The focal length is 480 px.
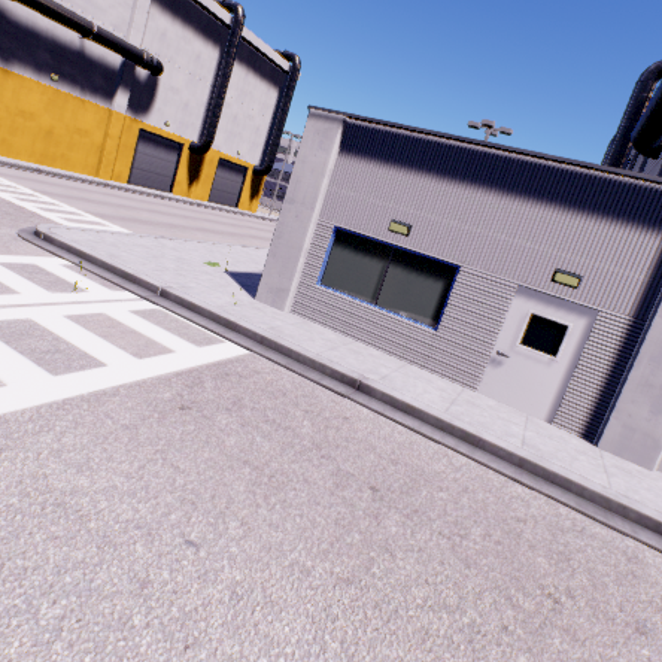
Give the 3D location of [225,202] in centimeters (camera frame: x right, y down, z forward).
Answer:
(-1099, -1354, 4812)

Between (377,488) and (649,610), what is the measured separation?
9.88 ft

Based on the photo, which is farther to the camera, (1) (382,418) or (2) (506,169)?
(2) (506,169)

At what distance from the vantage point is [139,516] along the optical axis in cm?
423

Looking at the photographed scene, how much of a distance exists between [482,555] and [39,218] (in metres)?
15.7

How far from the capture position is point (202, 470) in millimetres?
5148

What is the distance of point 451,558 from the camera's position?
518 cm

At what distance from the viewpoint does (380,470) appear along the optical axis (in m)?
6.43

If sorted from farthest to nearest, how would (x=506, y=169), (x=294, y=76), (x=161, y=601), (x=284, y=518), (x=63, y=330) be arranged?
(x=294, y=76)
(x=506, y=169)
(x=63, y=330)
(x=284, y=518)
(x=161, y=601)

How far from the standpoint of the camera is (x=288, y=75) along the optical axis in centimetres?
4788

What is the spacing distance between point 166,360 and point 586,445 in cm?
777

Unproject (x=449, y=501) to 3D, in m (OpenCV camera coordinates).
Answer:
(1.46, 2.10, 6.26)

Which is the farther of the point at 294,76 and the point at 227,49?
the point at 294,76

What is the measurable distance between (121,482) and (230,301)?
6954mm

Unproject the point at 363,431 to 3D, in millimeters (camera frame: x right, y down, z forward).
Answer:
(464, 1480, 7383)

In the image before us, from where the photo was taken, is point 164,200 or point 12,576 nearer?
point 12,576

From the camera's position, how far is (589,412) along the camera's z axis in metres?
9.58

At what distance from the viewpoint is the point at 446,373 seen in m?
10.6

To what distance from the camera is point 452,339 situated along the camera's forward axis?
34.3 ft

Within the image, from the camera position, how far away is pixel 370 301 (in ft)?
36.9

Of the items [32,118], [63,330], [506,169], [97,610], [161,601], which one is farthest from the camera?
[32,118]

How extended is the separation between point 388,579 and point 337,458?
6.33ft

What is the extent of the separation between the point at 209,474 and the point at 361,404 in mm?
3688
